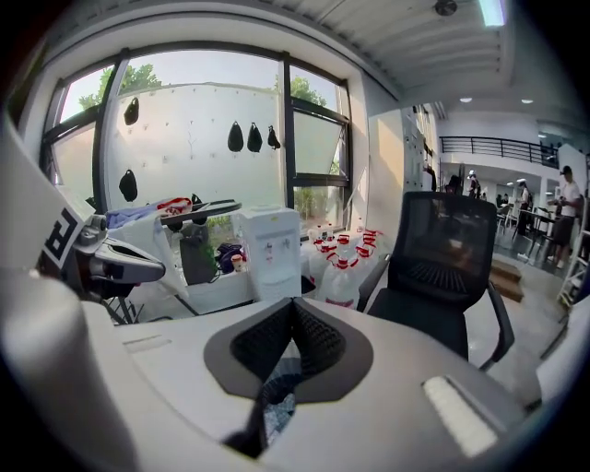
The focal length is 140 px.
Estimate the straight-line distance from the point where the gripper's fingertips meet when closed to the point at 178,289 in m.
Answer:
0.42

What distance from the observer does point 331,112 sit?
134.2 centimetres

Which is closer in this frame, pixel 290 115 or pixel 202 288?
pixel 202 288

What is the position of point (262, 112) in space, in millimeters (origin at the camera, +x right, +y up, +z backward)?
(-290, 1104, -1073)

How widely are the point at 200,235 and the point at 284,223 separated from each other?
62.3cm

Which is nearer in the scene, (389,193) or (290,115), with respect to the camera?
(290,115)

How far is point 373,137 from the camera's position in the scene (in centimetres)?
128.5

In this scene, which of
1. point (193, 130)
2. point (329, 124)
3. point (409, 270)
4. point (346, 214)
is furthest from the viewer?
point (346, 214)

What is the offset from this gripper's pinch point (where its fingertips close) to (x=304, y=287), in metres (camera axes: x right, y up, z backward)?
(0.102, -0.419, -0.999)

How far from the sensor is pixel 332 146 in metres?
1.58

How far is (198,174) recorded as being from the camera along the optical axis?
97.8 centimetres

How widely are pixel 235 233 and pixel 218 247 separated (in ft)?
0.71

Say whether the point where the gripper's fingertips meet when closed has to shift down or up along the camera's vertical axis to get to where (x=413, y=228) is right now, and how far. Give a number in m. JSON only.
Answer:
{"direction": "up", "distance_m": 0.062}

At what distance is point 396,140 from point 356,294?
1.49m

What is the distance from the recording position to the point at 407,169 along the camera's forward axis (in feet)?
3.69

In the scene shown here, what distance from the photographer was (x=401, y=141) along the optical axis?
103.4cm

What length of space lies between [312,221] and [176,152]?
1.59 m

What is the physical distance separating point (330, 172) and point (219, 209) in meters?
1.60

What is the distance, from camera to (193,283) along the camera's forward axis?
2.756ft

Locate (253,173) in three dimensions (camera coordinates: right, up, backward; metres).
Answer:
(-0.365, 0.514, -1.199)

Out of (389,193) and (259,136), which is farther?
(389,193)

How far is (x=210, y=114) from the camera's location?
2.878 feet

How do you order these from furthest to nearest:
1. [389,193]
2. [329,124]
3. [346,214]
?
[346,214] > [329,124] > [389,193]

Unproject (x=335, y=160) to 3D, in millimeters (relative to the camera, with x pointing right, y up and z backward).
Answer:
(547, 906, -1678)

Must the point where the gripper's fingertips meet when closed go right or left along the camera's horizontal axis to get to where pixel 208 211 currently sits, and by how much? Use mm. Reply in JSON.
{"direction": "left", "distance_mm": 224}

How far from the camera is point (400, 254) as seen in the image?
1.863ft

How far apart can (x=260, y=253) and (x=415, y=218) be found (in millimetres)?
811
